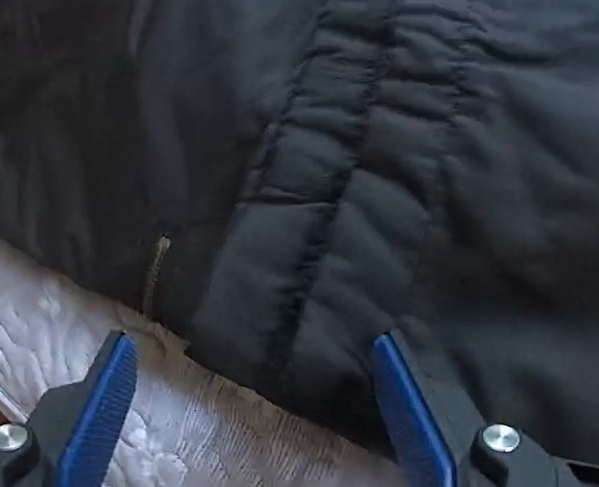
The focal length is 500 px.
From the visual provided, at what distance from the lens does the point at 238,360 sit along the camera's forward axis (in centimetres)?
15.2

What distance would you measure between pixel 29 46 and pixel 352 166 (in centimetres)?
23.1

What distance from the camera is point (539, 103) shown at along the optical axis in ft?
0.408

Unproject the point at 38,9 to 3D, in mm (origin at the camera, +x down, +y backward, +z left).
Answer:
(-145, -254, 160)

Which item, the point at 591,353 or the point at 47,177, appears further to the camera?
the point at 47,177

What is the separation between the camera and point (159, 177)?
0.637 ft

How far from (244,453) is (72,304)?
12.4 centimetres

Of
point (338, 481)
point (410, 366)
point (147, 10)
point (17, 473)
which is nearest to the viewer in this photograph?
point (17, 473)

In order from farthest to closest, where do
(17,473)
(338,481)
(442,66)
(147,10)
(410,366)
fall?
1. (147,10)
2. (338,481)
3. (442,66)
4. (410,366)
5. (17,473)

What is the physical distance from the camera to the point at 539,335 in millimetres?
121

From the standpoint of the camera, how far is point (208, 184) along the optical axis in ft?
0.591

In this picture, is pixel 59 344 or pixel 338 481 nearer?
pixel 338 481

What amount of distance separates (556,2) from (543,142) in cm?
4.8

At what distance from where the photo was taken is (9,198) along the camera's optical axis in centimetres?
24.8

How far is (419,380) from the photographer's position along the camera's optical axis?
0.305 ft

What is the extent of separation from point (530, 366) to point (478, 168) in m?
0.055

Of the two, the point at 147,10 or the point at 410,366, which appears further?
the point at 147,10

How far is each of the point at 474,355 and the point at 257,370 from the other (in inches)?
2.54

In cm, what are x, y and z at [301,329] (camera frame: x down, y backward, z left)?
(2.5, -14.3, -0.1)

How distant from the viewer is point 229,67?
184 millimetres

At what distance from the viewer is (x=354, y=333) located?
0.139 meters

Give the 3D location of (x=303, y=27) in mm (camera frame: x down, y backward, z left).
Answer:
(-80, -174, -2)
